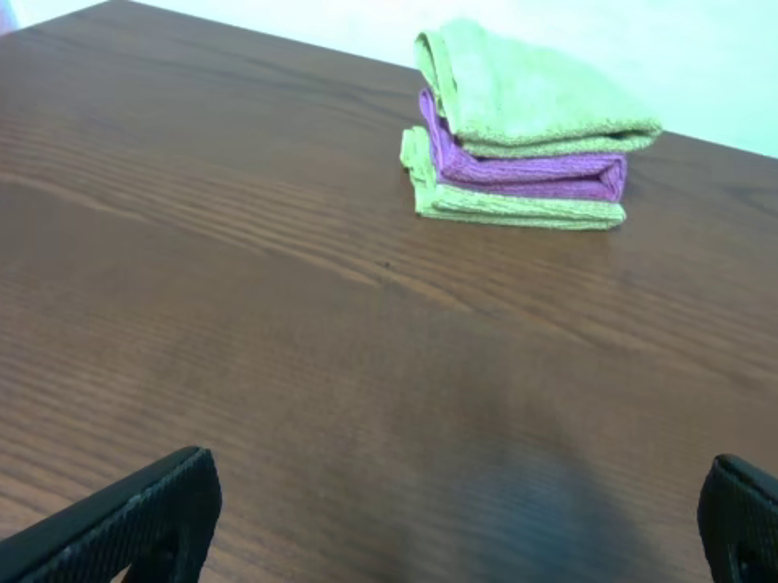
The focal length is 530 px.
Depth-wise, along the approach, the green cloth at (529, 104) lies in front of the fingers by 301 mm.
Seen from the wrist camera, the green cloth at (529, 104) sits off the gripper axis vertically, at 30 mm up.
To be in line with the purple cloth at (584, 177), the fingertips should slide 92 mm to the right.
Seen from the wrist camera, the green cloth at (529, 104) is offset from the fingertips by 49 mm to the right.
